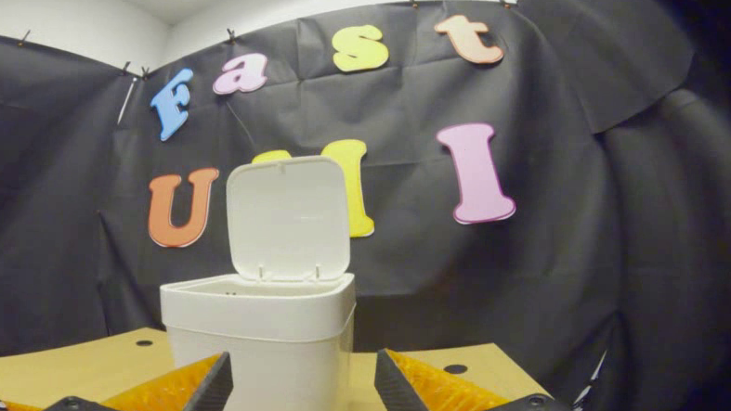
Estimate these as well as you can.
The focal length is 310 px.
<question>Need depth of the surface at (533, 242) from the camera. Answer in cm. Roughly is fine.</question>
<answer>It's 68 cm away.</answer>
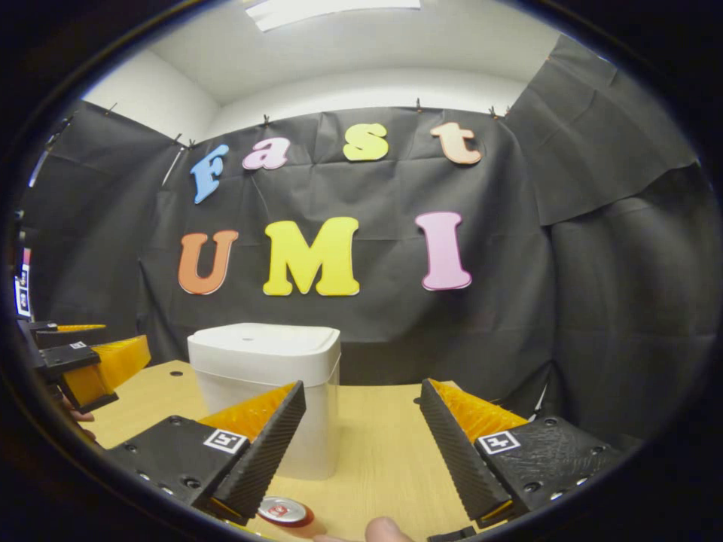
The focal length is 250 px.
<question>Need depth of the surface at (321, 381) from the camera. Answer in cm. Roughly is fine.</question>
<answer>It's 25 cm away.</answer>
